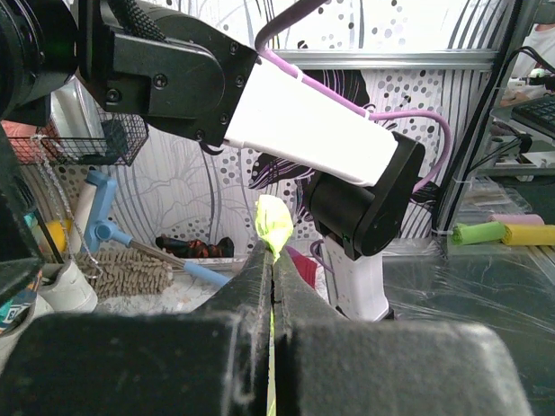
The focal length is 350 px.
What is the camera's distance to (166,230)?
2.915 ft

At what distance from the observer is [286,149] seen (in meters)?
0.25

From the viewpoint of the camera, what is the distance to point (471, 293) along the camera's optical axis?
76.2 centimetres

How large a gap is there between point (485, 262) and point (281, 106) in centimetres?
80.3

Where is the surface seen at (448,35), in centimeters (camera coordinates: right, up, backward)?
(30.3, 30.7, -62.2)

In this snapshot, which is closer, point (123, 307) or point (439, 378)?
point (439, 378)

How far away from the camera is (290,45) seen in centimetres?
63.2

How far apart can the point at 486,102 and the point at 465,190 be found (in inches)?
8.04

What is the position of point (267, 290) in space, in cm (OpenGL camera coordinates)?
(-0.3, -2.3, -9.6)

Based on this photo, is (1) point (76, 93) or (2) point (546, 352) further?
(2) point (546, 352)

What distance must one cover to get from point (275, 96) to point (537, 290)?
0.83 meters

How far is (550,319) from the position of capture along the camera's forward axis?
0.71 m

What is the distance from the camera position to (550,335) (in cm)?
67.8

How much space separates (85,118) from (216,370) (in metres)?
0.63

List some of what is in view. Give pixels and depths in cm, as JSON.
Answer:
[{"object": "blue-handled brush", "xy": [123, 263], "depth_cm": 75.8}]

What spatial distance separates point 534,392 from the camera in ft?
1.94

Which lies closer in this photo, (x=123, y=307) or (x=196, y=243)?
(x=123, y=307)

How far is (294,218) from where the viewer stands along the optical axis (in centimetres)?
86.8
